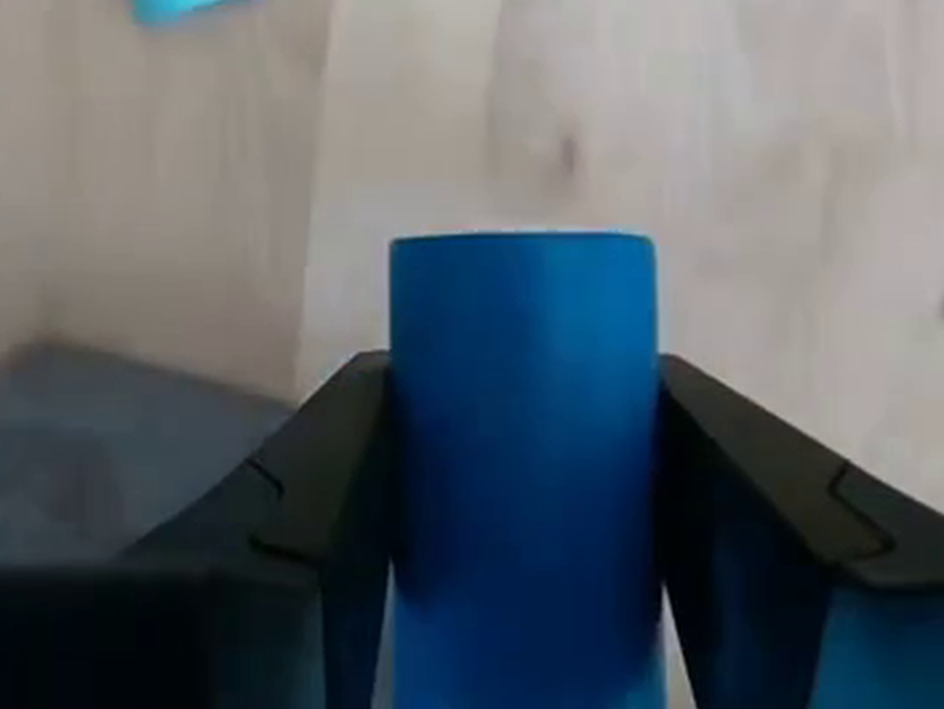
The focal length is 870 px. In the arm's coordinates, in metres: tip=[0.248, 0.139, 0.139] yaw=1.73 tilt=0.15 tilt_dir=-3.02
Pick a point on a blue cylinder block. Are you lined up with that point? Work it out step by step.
Blue cylinder block: pixel (521, 454)
Where the gripper would land: (521, 386)
Error right in the image ≈ -0.002 m
Error up in the image ≈ 0.003 m
Image right, in the arm's axes = (cos(yaw), sin(yaw)) = (cos(1.73), sin(1.73)) = (-0.159, 0.987)
Image up, in the arm's axes = (-sin(yaw), cos(yaw)) = (-0.987, -0.159)
Move = error right × image right + error up × image up = -0.002 × (-0.159, 0.987) + 0.003 × (-0.987, -0.159) = (-0.003, -0.002) m
Target = tip + move = (0.248, 0.139) + (-0.003, -0.002) = (0.245, 0.137) m
Length of the move = √((-0.003)² + (-0.002)²) = 0.004 m
Lined up (within 0.02 m)? 0.004 < 0.02, so yes
